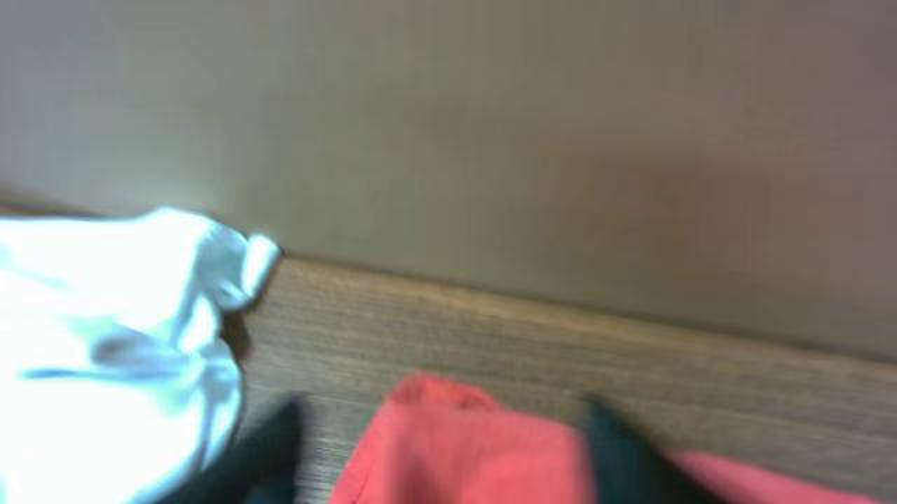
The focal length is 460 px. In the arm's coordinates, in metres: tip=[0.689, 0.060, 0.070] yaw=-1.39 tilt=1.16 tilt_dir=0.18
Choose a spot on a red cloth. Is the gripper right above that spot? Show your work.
Red cloth: pixel (453, 450)
Going straight down, the gripper lands at: (441, 490)
Offset right in the picture ≈ 0.004 m
Offset up in the picture ≈ 0.012 m
Picture right, in the arm's axes = (cos(yaw), sin(yaw)) = (cos(-1.39), sin(-1.39)) = (0.180, -0.984)
Picture up, in the arm's axes = (-sin(yaw), cos(yaw)) = (0.984, 0.180)
Move = offset right × picture right + offset up × picture up = 0.004 × (0.180, -0.984) + 0.012 × (0.984, 0.180) = (0.013, -0.002) m
Target = tip + move = (0.689, 0.060) + (0.013, -0.002) = (0.702, 0.058) m
Distance to move = √(0.013² + (-0.002)²) = 0.013 m
Lined up (within 0.02 m)? 0.013 < 0.02, so yes
